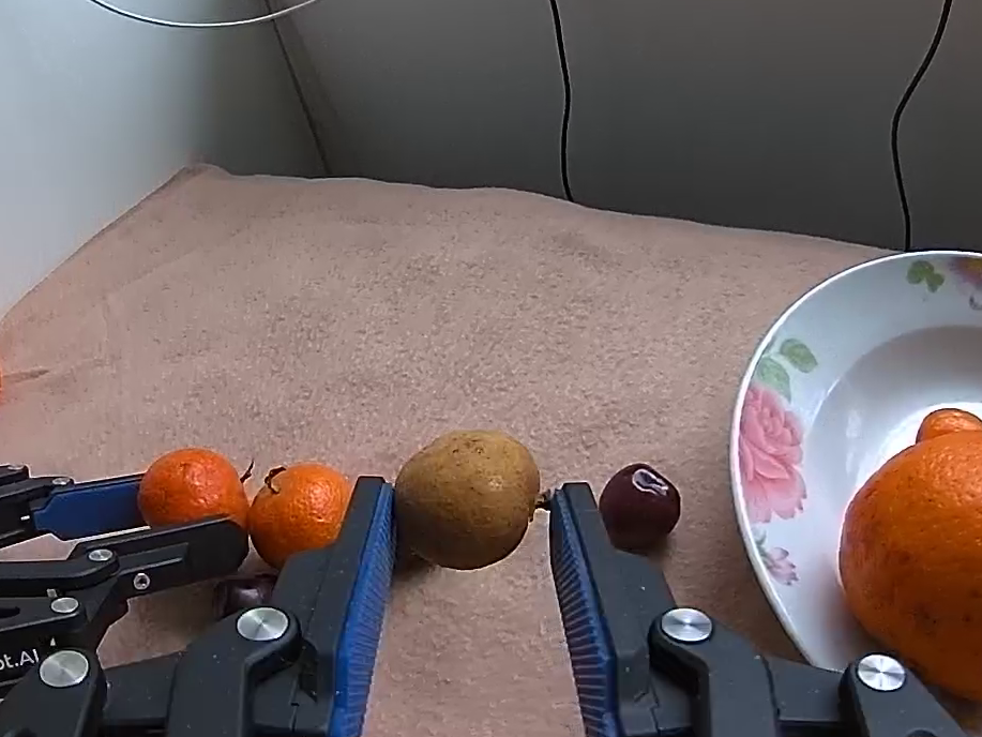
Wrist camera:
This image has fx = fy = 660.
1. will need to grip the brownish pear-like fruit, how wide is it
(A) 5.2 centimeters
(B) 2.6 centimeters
B
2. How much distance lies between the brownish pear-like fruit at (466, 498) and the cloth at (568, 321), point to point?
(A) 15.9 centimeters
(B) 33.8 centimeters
A
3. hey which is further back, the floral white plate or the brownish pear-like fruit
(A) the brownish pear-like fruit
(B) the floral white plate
B
